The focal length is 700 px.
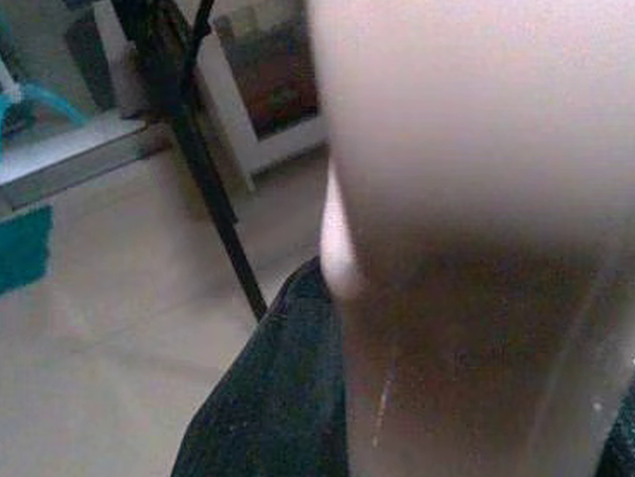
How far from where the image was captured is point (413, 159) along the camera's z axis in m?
0.05

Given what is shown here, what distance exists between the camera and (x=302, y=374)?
0.06 metres

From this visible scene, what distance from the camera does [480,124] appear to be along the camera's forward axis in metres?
0.05

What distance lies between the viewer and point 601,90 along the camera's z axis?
0.05 m

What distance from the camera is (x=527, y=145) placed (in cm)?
4.9

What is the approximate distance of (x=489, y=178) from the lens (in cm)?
5.0

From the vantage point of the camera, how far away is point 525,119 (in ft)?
0.16

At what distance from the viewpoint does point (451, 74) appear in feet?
0.16

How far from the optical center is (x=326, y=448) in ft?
0.20
